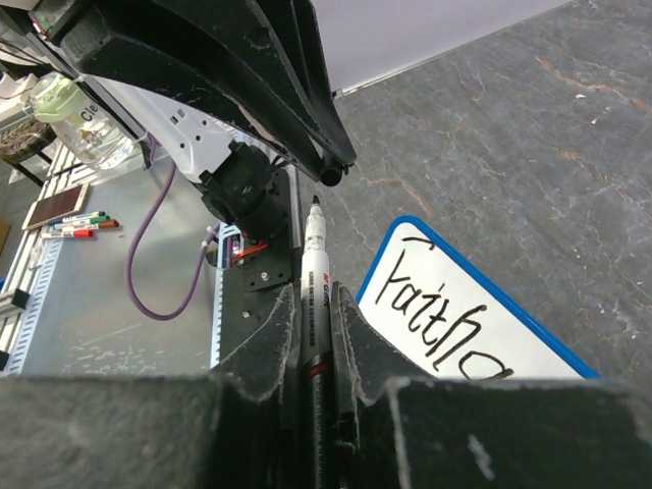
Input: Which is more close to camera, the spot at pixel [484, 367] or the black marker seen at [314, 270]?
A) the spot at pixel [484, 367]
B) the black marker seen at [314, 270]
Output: B)
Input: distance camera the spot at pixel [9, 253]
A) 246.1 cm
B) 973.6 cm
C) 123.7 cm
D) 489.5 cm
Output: A)
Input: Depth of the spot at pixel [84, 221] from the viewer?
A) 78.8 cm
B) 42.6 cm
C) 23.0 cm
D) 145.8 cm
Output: A)
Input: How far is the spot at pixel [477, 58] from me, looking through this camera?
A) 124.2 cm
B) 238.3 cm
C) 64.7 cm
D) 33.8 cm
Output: C)
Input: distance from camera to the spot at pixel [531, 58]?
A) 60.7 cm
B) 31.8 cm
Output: A)
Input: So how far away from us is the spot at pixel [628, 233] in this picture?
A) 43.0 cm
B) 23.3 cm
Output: A)
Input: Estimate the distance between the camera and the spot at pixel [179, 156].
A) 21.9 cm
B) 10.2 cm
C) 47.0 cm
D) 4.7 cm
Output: C)
